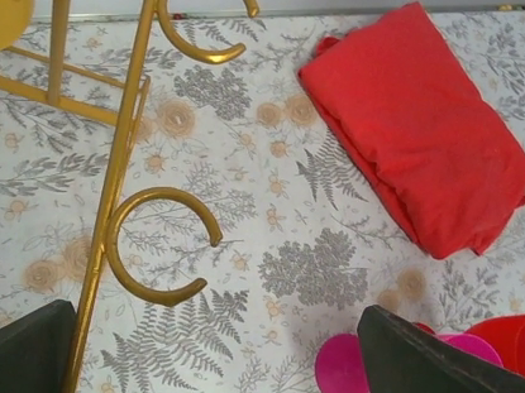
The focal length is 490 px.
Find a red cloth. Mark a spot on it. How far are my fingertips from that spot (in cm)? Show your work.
Where the fingertips would meet: at (210, 310), depth ≈ 14.9 cm
Red cloth: at (435, 151), depth ≈ 56.3 cm
Forward = object depth − fingertip depth = 56.3 − 14.9 = 41.4 cm
Right of the fingertips ≈ 24.9 cm
Down from the fingertips ≈ -13.2 cm
Total distance = √(forward² + right² + down²) = √(41.4² + 24.9² + (-13.2)²) = 50.1 cm
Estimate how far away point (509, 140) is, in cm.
60.4
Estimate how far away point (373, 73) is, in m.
0.56
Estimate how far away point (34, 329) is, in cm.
11.7
